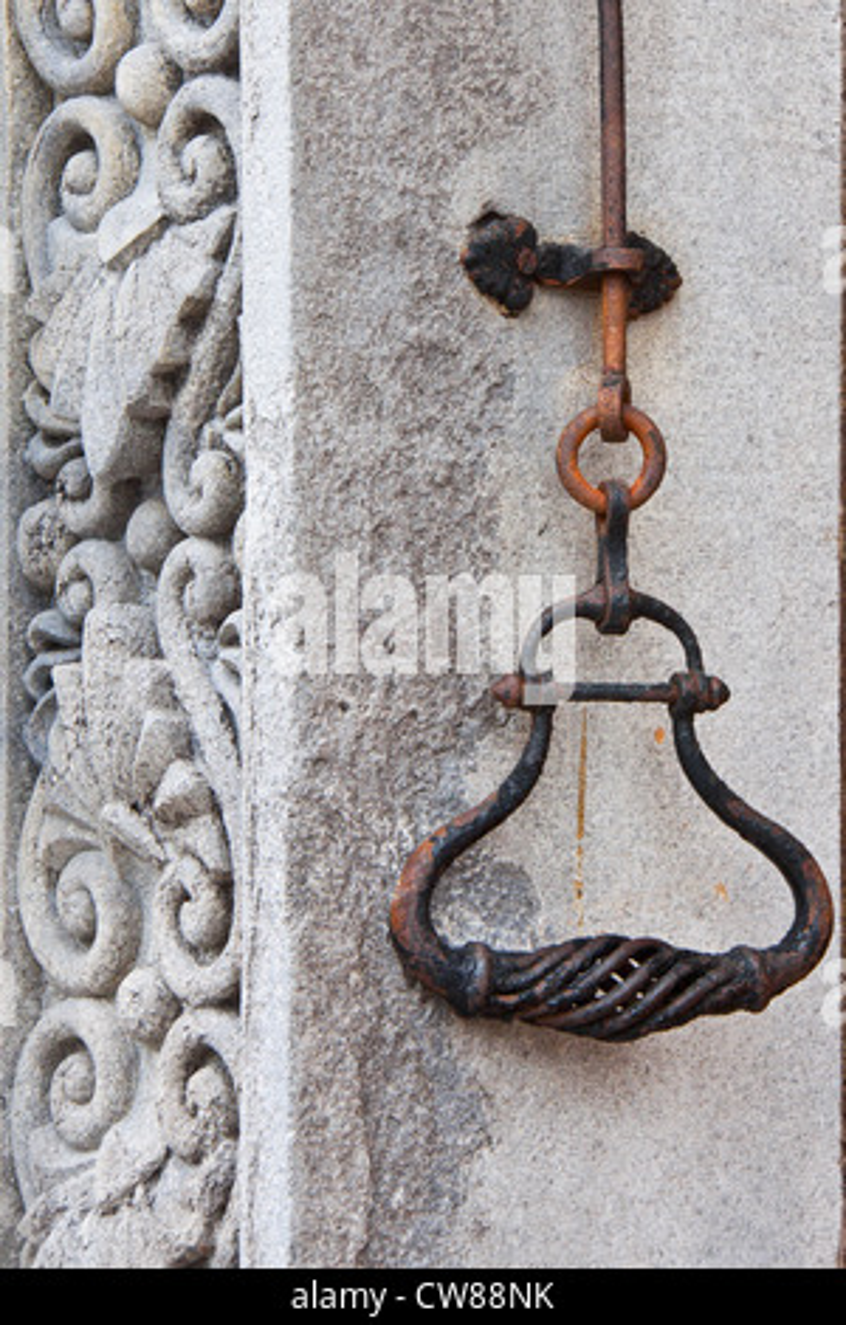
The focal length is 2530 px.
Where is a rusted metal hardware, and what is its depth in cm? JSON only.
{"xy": [559, 266], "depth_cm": 87.6}
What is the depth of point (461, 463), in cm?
86.1
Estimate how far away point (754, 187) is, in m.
0.92
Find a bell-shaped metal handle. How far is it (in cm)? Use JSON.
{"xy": [613, 959], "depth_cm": 82.3}
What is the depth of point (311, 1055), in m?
0.83
